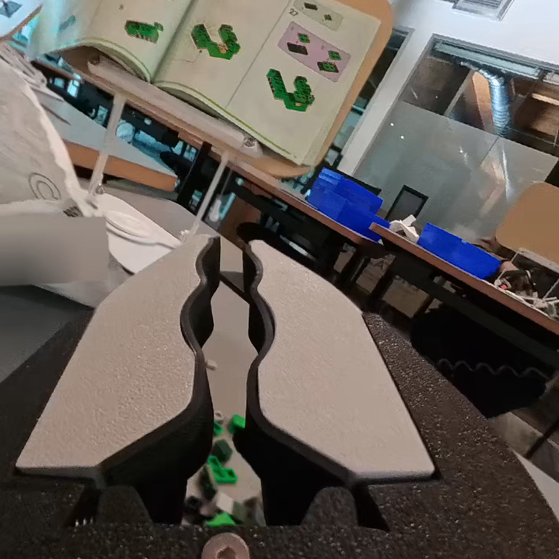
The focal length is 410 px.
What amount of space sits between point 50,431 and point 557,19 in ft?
14.427

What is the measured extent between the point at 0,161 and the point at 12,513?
215 millimetres

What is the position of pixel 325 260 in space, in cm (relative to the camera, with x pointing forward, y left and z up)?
(246.0, -24.3, 11.6)

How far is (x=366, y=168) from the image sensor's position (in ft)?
13.423

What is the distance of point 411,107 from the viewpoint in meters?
3.920

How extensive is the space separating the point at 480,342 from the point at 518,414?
7.872ft

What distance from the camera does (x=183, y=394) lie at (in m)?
0.073

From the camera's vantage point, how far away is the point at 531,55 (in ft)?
11.352

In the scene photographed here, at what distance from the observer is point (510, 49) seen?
352.1 centimetres

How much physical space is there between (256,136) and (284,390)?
39.7 cm

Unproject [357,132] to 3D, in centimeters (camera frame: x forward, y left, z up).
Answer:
(405.3, -70.1, 141.0)

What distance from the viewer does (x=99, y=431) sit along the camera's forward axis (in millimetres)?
65

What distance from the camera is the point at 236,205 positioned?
3.123 metres

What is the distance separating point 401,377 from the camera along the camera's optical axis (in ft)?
0.270

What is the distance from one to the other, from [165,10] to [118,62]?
70 millimetres

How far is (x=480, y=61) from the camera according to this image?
373.4 cm

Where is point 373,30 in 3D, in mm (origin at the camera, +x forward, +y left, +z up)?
(466, -98, 274)

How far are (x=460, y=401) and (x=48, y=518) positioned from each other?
0.227 feet
